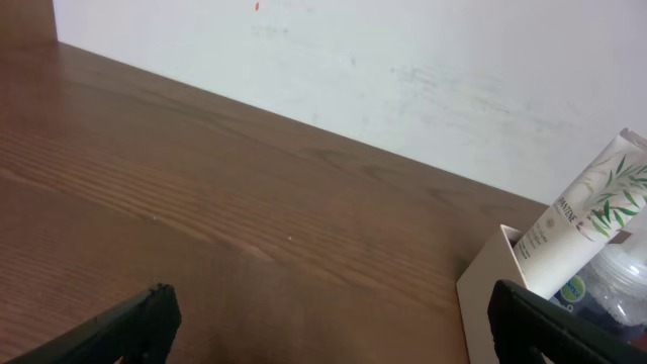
(1) Right or left: which way to slide the gripper toward the white plastic tube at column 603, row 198? Answer in a sentence.
Solution: The white plastic tube is positioned to the gripper's right.
(2) Along the approach direction, how far is the white plastic tube past the fingertips? Answer in a sentence.
Solution: The forward offset of the white plastic tube from the gripper's fingertips along the gripper's pointing direction is 0.140 m.
